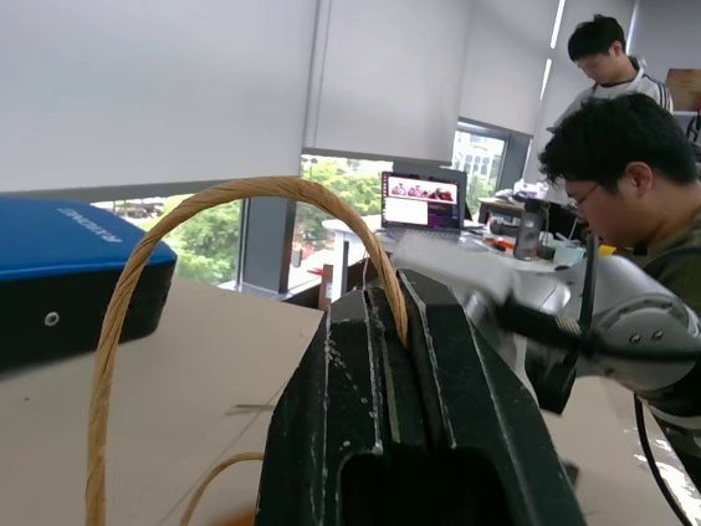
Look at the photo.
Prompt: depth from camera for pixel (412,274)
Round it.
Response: 9cm

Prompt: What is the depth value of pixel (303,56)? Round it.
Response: 139cm

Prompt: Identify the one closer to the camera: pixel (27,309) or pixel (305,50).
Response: pixel (27,309)

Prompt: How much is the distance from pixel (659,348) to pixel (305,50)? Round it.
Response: 133cm

